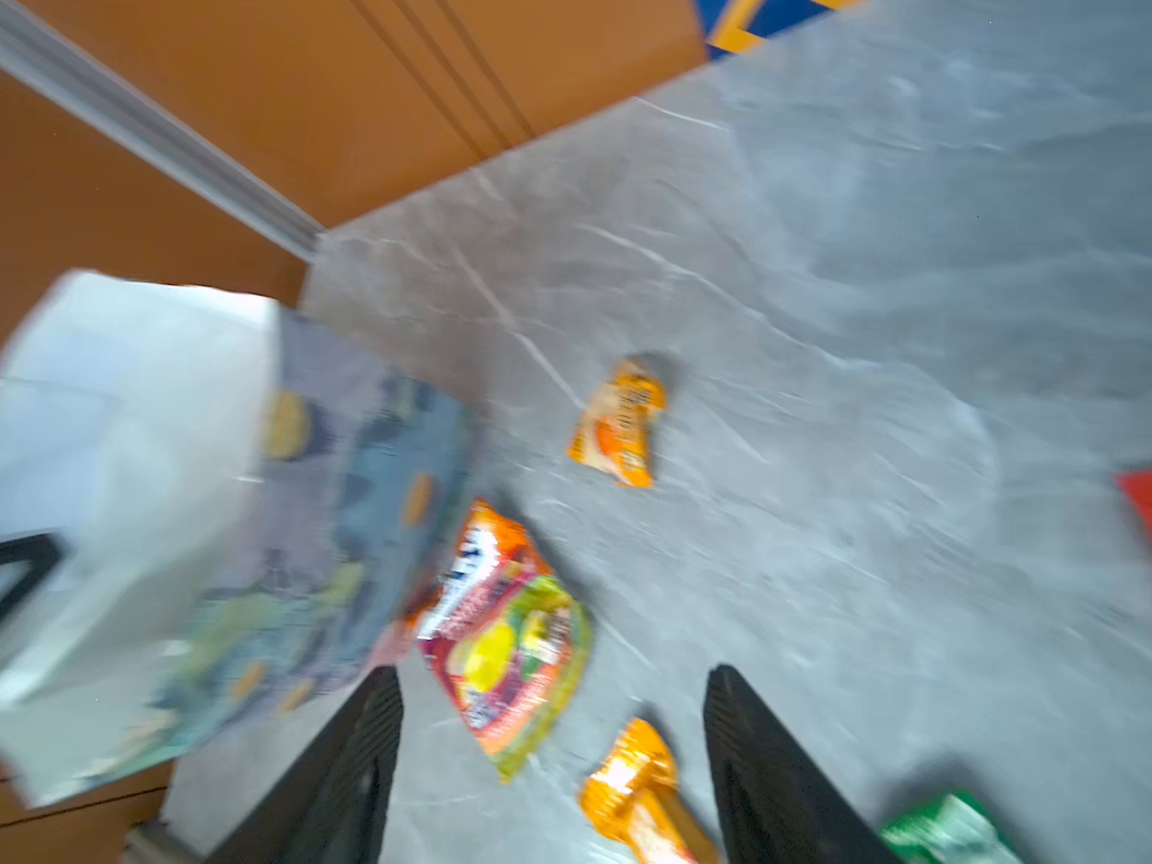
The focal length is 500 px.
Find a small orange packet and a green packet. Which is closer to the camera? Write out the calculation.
Small orange packet: pixel (628, 800), depth ≈ 29.6 cm
Green packet: pixel (948, 831), depth ≈ 21.9 cm
Comparison: 21.9 < 29.6
Answer: green packet
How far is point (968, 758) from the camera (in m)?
0.24
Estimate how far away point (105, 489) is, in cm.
27.1
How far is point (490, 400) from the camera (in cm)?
47.4
